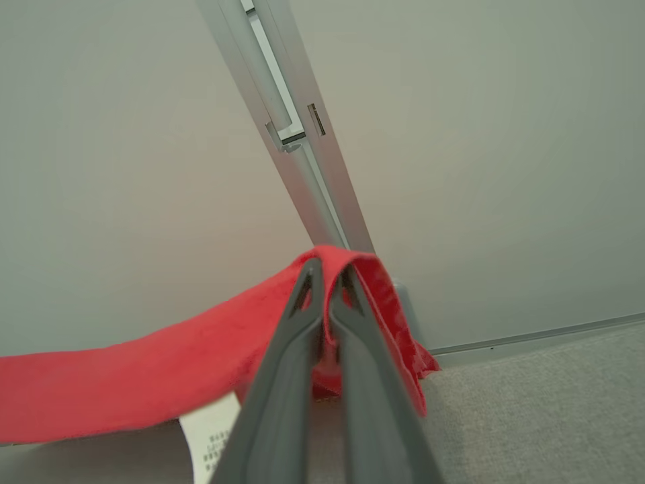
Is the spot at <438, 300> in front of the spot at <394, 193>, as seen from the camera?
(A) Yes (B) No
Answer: B
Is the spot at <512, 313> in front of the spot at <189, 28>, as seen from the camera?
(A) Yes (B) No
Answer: B
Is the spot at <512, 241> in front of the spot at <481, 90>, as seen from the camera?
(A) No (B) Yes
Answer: A
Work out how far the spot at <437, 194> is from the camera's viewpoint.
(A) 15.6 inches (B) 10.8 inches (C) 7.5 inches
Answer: A
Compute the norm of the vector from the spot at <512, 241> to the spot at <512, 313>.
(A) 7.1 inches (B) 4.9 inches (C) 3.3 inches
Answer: B
